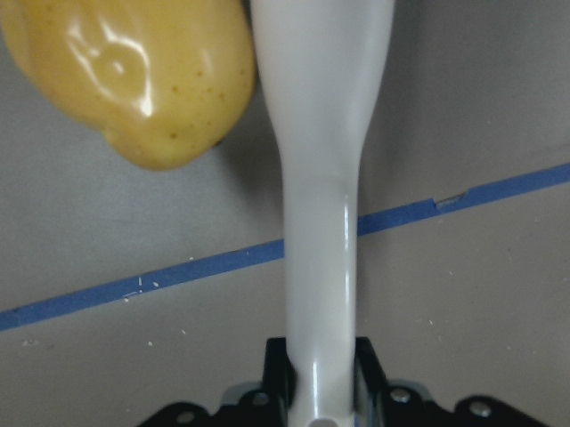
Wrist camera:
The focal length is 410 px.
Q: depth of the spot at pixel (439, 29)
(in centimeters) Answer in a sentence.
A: Along the camera's viewing axis, the spot at pixel (439, 29) is 15.7cm out.
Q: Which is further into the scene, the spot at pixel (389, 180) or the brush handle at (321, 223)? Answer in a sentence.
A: Between the brush handle at (321, 223) and the spot at pixel (389, 180), the one that lies farther from the camera is the spot at pixel (389, 180).
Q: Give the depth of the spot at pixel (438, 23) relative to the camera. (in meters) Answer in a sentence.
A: The camera sees the spot at pixel (438, 23) at a depth of 0.156m.
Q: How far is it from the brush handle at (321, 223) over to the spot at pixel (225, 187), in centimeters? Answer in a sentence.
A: Going straight from the brush handle at (321, 223) to the spot at pixel (225, 187) covers 5.7cm.
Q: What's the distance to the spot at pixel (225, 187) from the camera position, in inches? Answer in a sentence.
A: The camera is separated from the spot at pixel (225, 187) by 6.8in.
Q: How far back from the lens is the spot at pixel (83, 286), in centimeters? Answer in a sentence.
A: The distance from the camera to the spot at pixel (83, 286) is 18.4cm.
